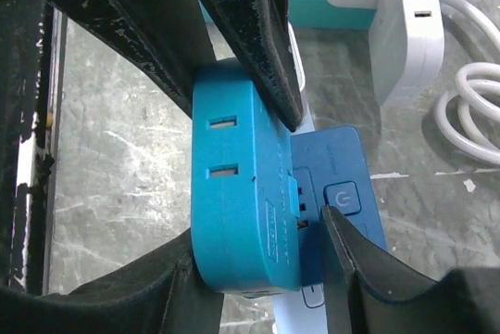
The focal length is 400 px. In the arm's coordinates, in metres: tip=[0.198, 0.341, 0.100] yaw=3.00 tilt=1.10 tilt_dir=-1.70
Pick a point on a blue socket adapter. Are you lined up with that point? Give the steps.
Blue socket adapter: at (245, 195)
Where the gripper would land if lowered vertically: (277, 215)
Gap right in the image: about -0.003 m
Gap up in the image: about -0.001 m
Image right, in the arm's axes = (cos(yaw), sin(yaw)) = (cos(3.00), sin(3.00)) = (-0.990, 0.141)
Image up, in the arm's axes = (-sin(yaw), cos(yaw)) = (-0.141, -0.990)
Move = gap right * image right + gap up * image up = -0.003 * (-0.990, 0.141) + (-0.001) * (-0.141, -0.990) = (0.003, 0.001) m
Target = tip + move = (0.198, 0.341) + (0.003, 0.001) = (0.201, 0.342) m
Distance to move = sqrt(0.003^2 + 0.001^2) = 0.003 m
Lined up (within 0.02 m)? 0.003 < 0.02, so yes
